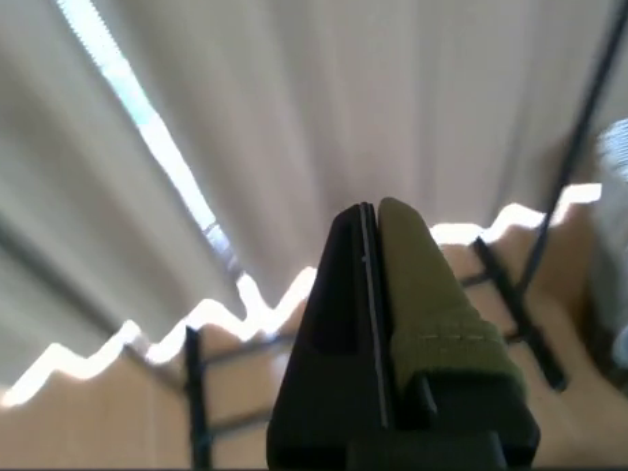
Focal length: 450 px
**Is the spot at pixel column 564, row 124 nearer the camera than the spot at pixel column 421, row 104, or is it the reverse?**
The spot at pixel column 421, row 104

**Is the spot at pixel column 82, row 361 nearer the camera than the spot at pixel column 535, row 109, or is it the reverse?**
The spot at pixel column 535, row 109

**Is the spot at pixel column 213, row 210 nearer the camera than the spot at pixel column 276, row 321, or is it the reverse?**
The spot at pixel column 213, row 210

